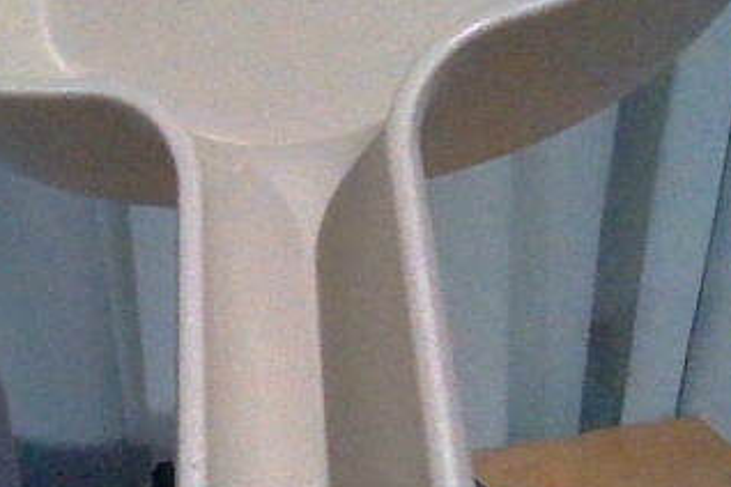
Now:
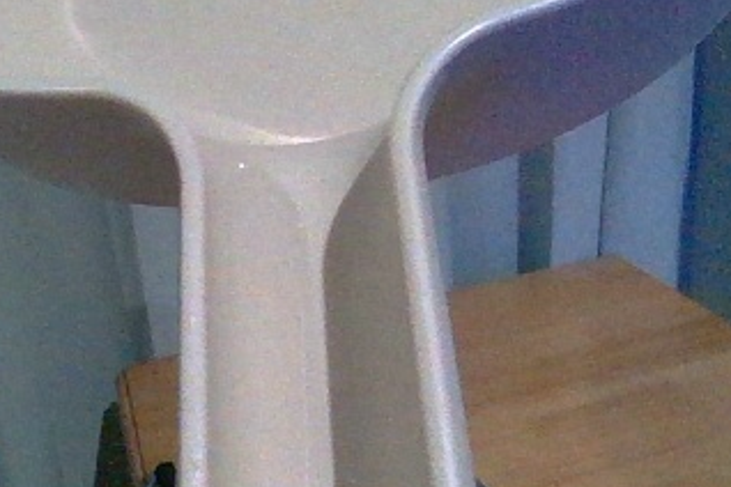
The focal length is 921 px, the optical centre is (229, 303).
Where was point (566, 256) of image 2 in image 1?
[638, 415]
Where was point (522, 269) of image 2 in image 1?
[585, 428]
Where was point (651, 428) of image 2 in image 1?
out of view
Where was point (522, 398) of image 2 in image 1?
out of view
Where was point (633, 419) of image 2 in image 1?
out of view
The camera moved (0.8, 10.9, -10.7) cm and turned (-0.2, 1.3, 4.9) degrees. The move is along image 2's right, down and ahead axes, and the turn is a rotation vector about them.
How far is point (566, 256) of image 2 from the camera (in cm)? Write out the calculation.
In image 1: (638, 415)
Lens distortion: small
Corrected for the turn = (638, 415) rotated by (0.2, -1.3, -4.9) degrees = (621, 377)
Disparity in y = 377 - 256 = 121 px
Pixels from centre = 377 - 303 = 74 px
Depth = (focal length * move down - pixels from centre * move ahead) / disparity = (921 * 10.9 - 74 * (-10.7)) / 121 = (10038.9 - (-791.8)) / 121 = 10830.7 / 121 = 89.5 cm
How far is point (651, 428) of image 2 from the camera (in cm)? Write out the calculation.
In image 1: out of view, so can't triangulate
Estimated depth ~ 61.9 cm
